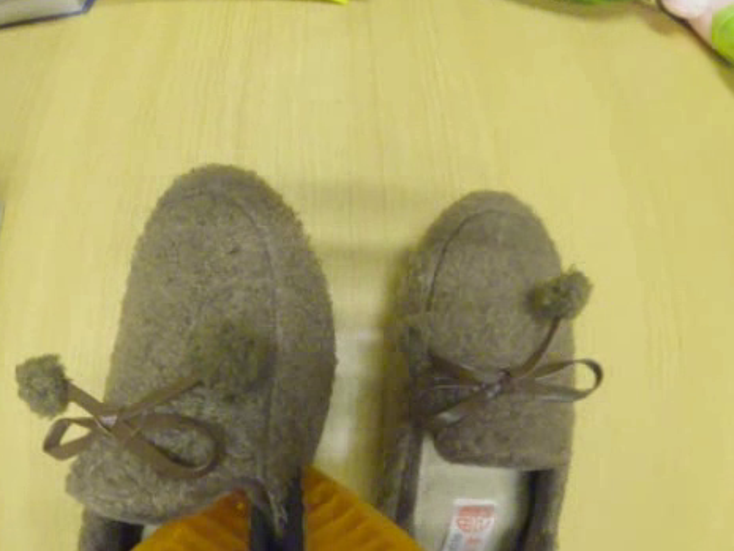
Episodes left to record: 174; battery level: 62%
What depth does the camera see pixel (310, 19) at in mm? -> About 328 mm.
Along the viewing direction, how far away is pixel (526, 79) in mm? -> About 340 mm.
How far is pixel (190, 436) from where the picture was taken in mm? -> About 132 mm.
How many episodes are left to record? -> There are 174 episodes left to record.
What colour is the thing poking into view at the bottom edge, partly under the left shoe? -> Orange
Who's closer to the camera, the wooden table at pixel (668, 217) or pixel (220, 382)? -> Pixel (220, 382).
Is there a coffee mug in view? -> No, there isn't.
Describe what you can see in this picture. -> A pair of fuzzy grey-brown slip-on shoes with bows and pom-poms sits on a pale wood-grain surface. Something orange shows at the bottom edge, partly under the left shoe. Parts of other items peek in along the top edge, including something pink and green at the top right.
